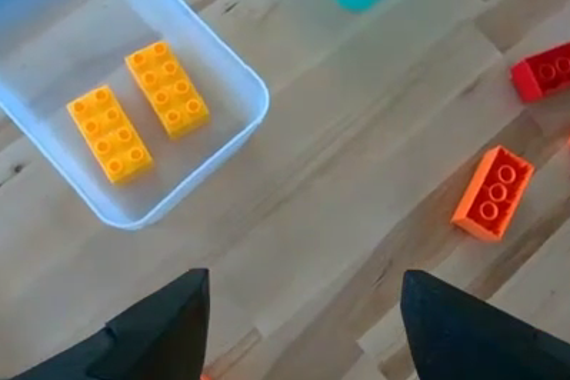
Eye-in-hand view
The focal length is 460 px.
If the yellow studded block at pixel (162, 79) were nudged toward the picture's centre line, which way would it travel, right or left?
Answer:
Right
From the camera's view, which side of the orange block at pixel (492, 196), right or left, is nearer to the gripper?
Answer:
Left
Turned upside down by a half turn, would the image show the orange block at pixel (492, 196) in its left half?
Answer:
Yes
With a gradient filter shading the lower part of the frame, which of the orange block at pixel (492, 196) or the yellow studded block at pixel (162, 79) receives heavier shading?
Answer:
The orange block
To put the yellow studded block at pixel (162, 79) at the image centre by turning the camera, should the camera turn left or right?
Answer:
Left
